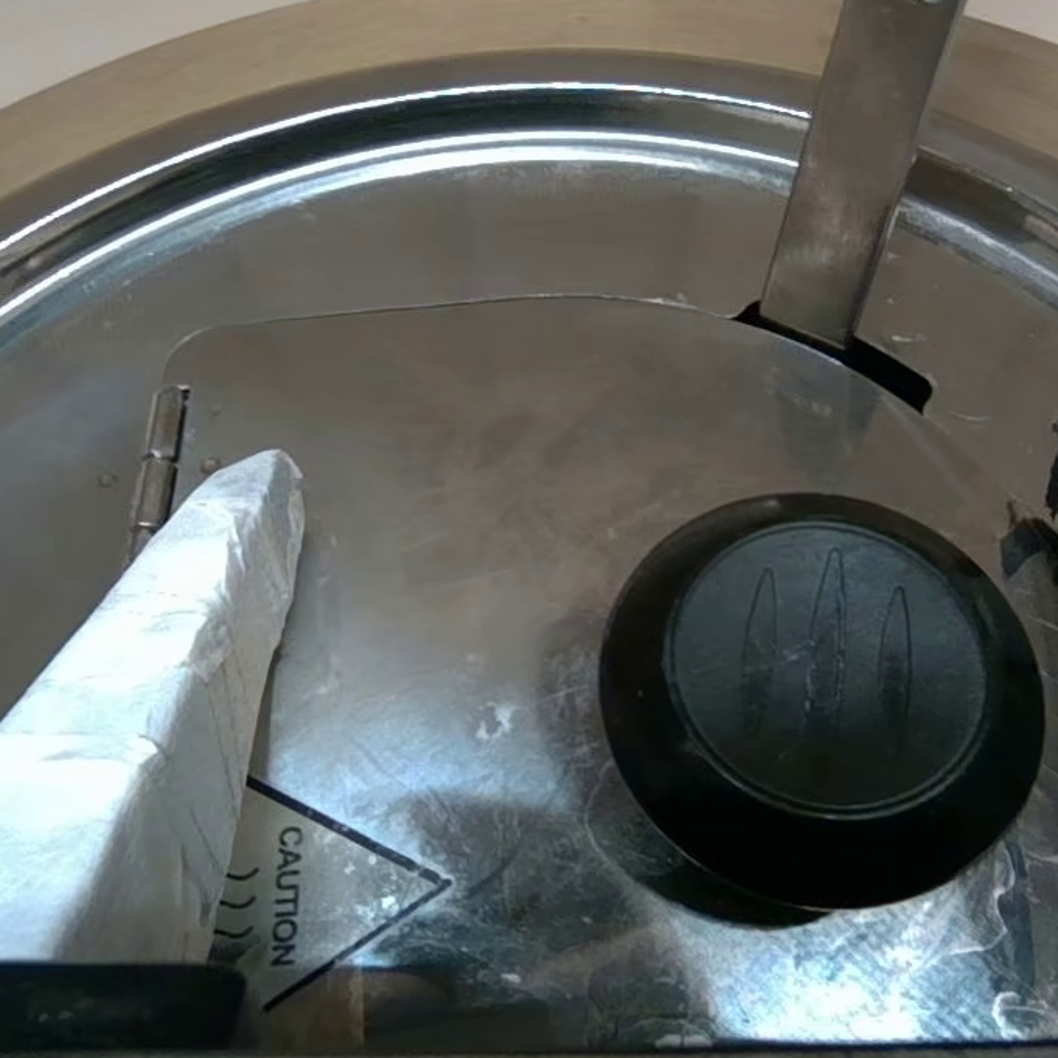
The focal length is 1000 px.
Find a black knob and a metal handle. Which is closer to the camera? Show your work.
Black knob: at (817, 661), depth ≈ 10.1 cm
Metal handle: at (894, 8), depth ≈ 12.7 cm
Comparison: 10.1 < 12.7
Closer to the camera: black knob
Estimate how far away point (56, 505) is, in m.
0.132
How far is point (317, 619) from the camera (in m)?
0.121
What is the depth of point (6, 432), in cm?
14.0
